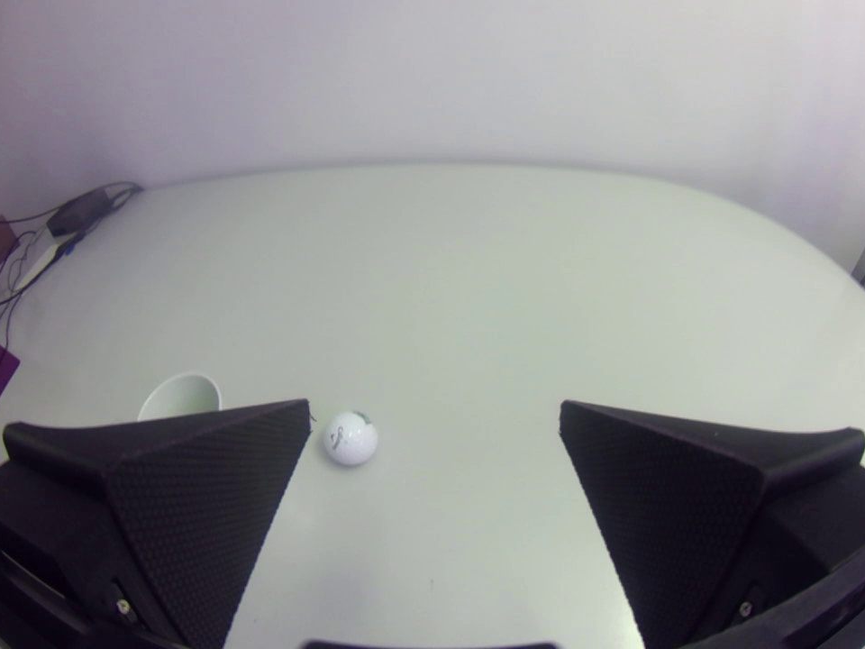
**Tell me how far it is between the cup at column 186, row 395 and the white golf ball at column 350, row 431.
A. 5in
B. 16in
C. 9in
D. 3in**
A.

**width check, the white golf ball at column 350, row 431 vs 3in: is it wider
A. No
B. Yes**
A.

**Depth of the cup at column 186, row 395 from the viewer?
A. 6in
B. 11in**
B.

